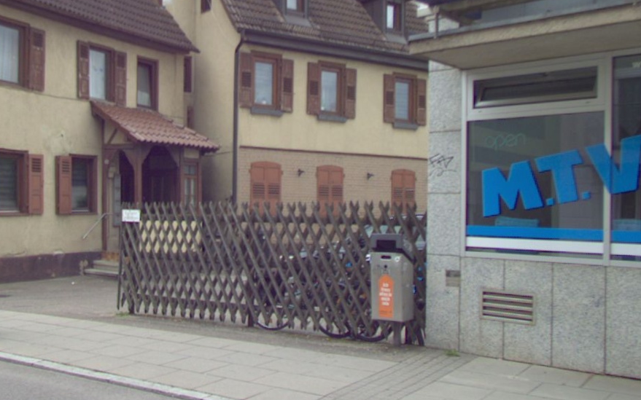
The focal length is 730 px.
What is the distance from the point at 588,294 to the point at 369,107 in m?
16.2

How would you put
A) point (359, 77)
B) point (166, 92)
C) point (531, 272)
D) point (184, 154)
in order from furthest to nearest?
point (359, 77), point (166, 92), point (184, 154), point (531, 272)

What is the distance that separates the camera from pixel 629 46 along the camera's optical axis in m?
6.79

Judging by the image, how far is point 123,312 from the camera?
34.2 ft

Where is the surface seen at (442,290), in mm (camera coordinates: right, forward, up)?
(1177, 7723, -885)

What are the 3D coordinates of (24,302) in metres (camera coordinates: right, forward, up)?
(-4.96, 11.61, -1.68)

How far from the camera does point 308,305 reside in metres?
8.69

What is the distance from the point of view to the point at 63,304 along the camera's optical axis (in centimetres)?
1131

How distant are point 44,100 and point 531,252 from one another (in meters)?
11.7

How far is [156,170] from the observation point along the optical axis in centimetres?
1851

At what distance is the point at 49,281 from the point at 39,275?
0.87 feet

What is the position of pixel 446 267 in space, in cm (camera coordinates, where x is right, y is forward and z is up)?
(122, 772, -65)

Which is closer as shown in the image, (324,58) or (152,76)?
(152,76)

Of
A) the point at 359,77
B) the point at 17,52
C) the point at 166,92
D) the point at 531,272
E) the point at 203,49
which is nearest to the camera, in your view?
the point at 531,272

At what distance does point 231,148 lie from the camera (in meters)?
19.7

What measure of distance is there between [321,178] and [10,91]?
9629 mm

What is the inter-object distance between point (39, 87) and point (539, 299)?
38.6 ft

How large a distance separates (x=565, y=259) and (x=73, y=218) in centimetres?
1203

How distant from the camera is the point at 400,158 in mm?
23633

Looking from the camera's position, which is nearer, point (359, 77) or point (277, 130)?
point (277, 130)

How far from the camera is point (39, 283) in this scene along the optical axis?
14.9m

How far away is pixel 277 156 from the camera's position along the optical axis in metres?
20.4
